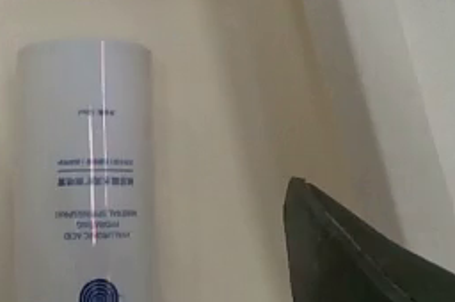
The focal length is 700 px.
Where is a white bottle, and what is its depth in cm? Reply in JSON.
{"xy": [84, 174], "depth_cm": 20.8}
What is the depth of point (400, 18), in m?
0.196
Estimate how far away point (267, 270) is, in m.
0.255
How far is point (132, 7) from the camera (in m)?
0.261
